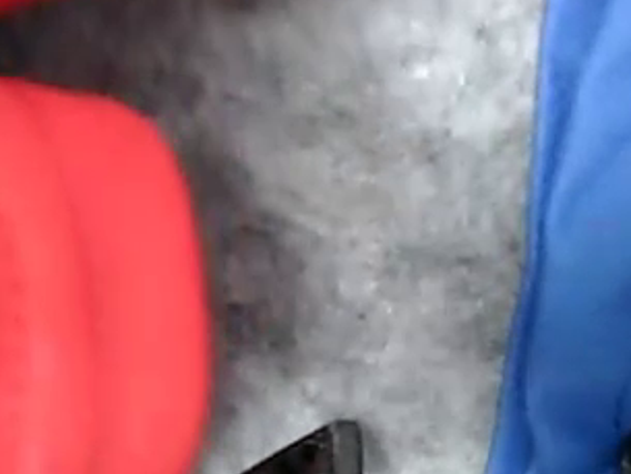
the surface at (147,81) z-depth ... 102 mm
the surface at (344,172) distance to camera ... 105 mm
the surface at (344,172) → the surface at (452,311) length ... 21 mm
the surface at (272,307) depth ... 112 mm
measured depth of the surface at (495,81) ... 100 mm
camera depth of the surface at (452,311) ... 111 mm
